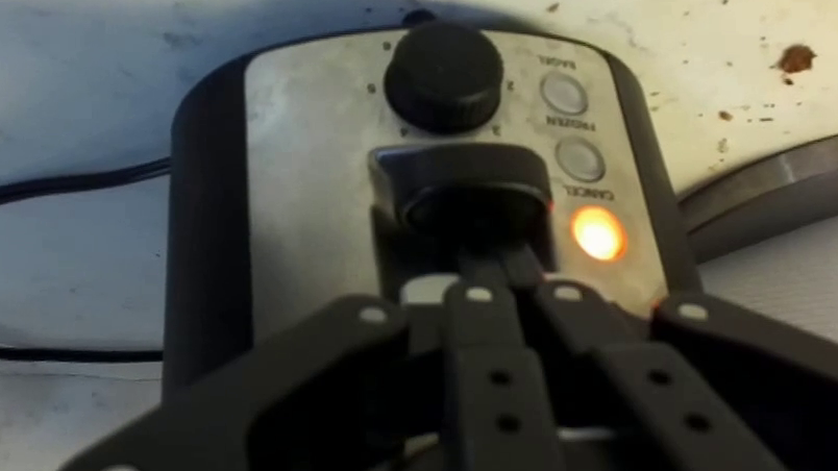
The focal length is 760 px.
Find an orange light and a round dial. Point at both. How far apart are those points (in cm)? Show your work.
Orange light: pixel (598, 234), depth ~ 18.1 cm
Round dial: pixel (444, 79), depth ~ 18.1 cm
Offset in the image plane ~ 5.2 cm
Depth offset = 18.1 - 18.1 = 0.0 cm
Total distance = sqrt(offset in the image plane**2 + depth offset**2) = sqrt(5.2**2 + 0.0**2) = 5.2 cm
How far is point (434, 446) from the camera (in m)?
0.096
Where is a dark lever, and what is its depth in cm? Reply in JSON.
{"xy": [463, 173], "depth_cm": 16.9}
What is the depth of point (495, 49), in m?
0.186
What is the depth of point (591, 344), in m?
0.111
